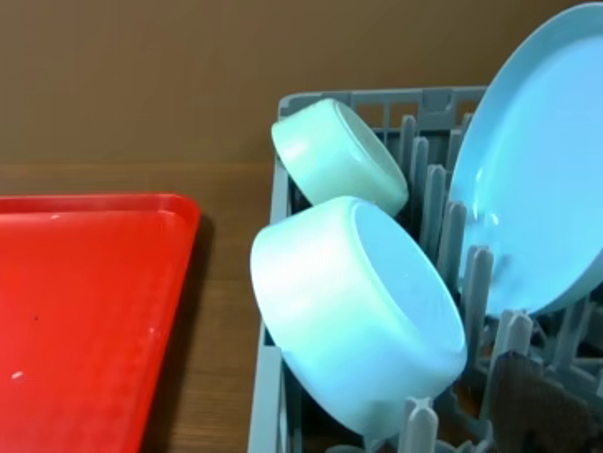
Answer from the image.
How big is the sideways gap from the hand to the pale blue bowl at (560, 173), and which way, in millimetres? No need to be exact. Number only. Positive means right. 193
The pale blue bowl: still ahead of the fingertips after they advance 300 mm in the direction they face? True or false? false
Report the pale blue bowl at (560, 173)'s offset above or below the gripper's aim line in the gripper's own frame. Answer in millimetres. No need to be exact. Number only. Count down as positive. 57
